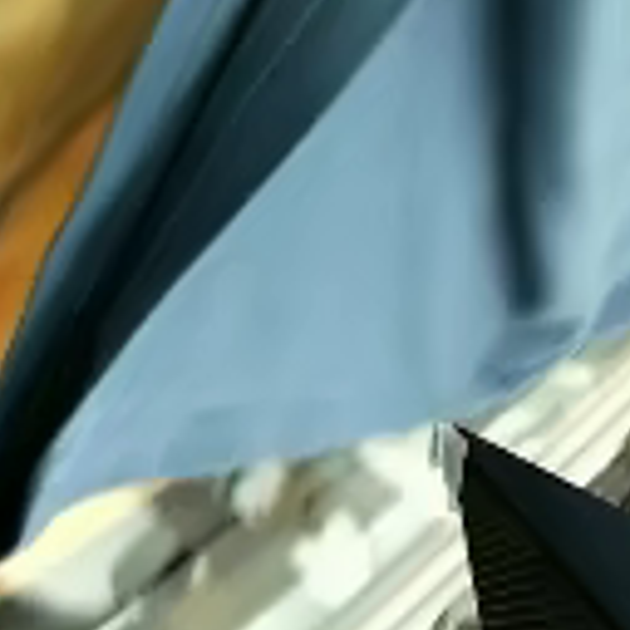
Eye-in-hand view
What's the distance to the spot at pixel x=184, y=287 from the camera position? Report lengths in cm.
24.5
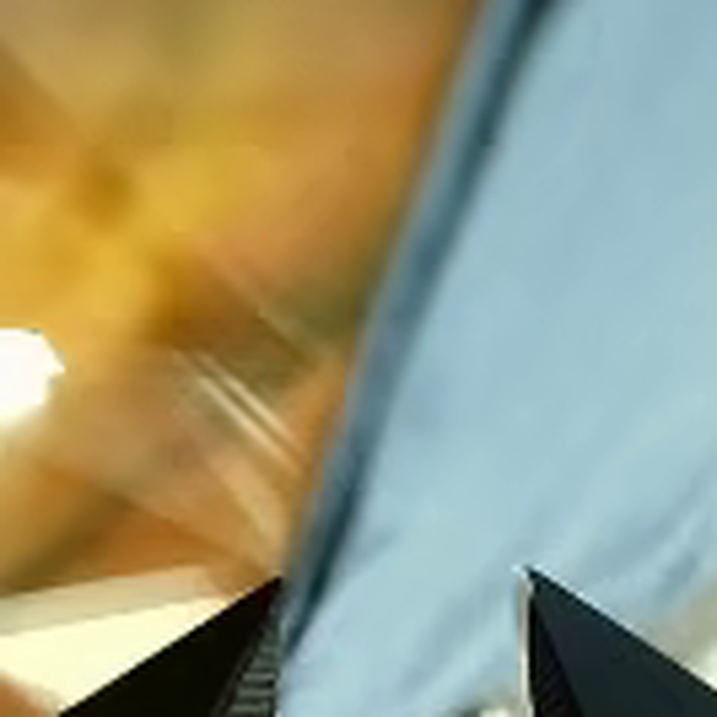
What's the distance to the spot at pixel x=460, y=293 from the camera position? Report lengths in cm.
16.6
